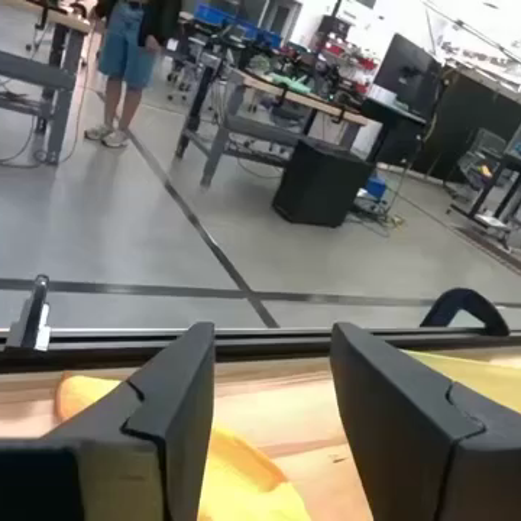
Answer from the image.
Input: How far do the fingertips need to slide left or right to match up with the yellow towel at (249, 491) (cm)? Answer in a sentence.
Output: Taken left-right from the claw, the yellow towel at (249, 491) is located 0.3 centimetres left.
Input: depth from camera for the yellow towel at (249, 491)
In cm, please. Answer in a sentence.
Output: The yellow towel at (249, 491) has a depth from the camera of 28.4 centimetres.
Input: For the gripper to line up with the yellow towel at (249, 491), what vertical move in the gripper's frame is needed (cm)? Answer in a sentence.
Output: The gripper-frame vertical offset from the gripper line to the yellow towel at (249, 491) comes out to 17.1 centimetres down.
